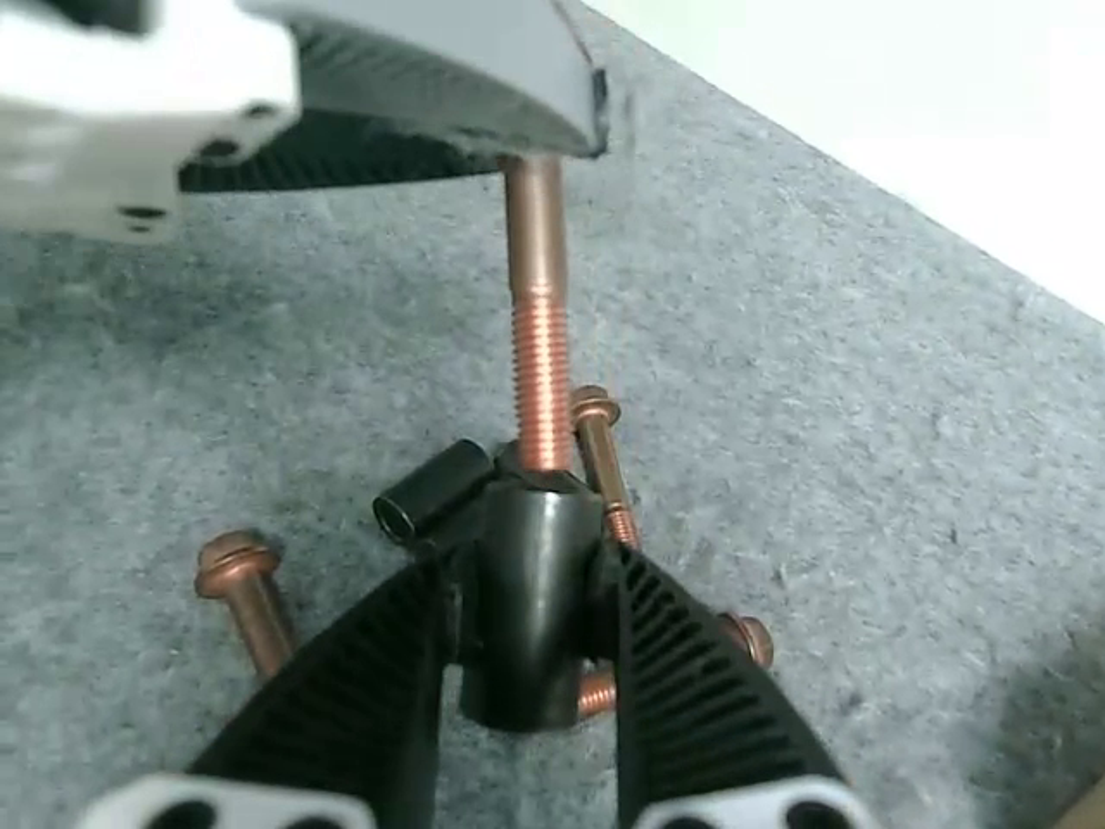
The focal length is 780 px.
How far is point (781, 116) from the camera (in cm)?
47.4
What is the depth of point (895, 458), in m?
0.29
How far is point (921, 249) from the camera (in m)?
0.41
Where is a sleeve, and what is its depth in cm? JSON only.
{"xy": [515, 645], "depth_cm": 11.7}
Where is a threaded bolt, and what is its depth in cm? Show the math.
Position in the image: (537, 330)
Edge pixels: (532, 158), (547, 470)
Span in the image = √((547 − 532)² + (470 − 158)²) = 312 px
Real span ≈ 4.9 cm
Distance = focal length × real span / span in the image = 780 × 4.9 / 312 = 12.3 cm
